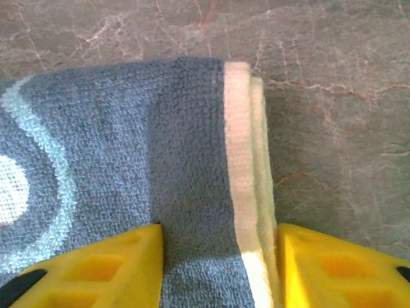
Question: by how far is the towel at (127, 147) above or below the gripper axis in the wrist cam image
Give it in centimetres. Roughly is fine. Leave out the unit. Use signs: + is up.
Answer: 3

Question: At what distance from the camera does the towel at (127, 147) appear, in centimetres? Roughly is fine. Leave out the unit.
Answer: 8

Question: For alignment with the towel at (127, 147), what lateral step should the arm take, in centimetres? Roughly is fine. Leave out the unit. Positive means left.
Answer: 3

